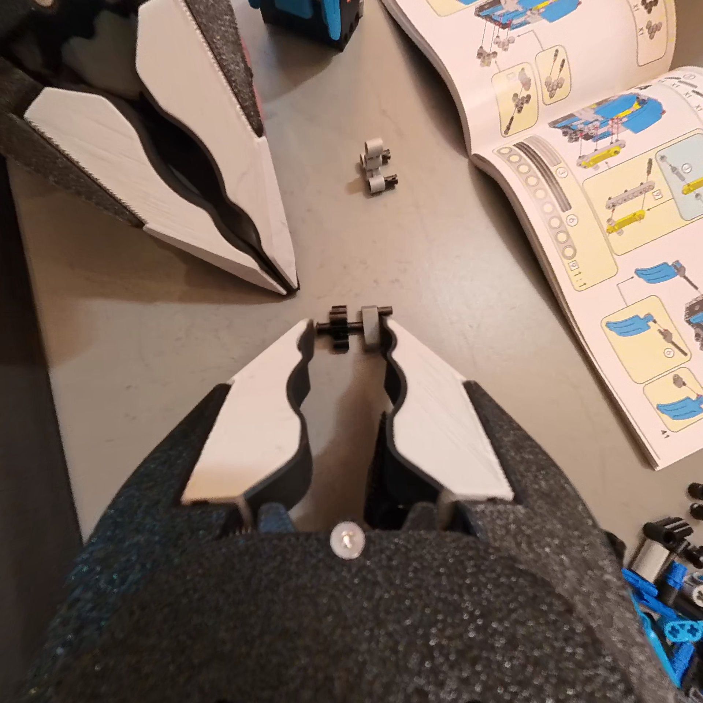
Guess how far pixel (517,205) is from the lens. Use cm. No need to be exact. 15 cm
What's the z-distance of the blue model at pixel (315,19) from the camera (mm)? 169 mm
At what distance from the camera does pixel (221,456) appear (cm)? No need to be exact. 7 cm
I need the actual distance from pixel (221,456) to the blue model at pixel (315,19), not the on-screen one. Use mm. 238 mm
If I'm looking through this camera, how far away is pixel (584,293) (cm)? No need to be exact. 15 cm
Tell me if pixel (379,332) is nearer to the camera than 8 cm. no
